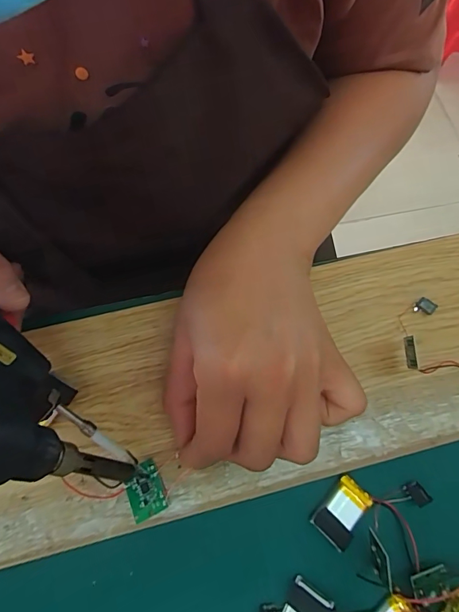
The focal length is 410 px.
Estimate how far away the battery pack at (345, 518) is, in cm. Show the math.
Edges: (362, 488), (324, 537)
Physical size ≈ 3.3 cm
Size in the image = √((362 − 324)² + (537 − 488)²) = 62 px
Distance from the camera = focal length × physical size / size in the image = 410 × 3.3 / 62 = 21.8 cm
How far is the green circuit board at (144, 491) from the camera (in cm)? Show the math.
Edges: (138, 463), (154, 516)
Physical size ≈ 2.9 cm
Size in the image = √((154 − 138)² + (516 − 463)²) = 55 px
Distance from the camera = focal length × physical size / size in the image = 410 × 2.9 / 55 = 21.6 cm
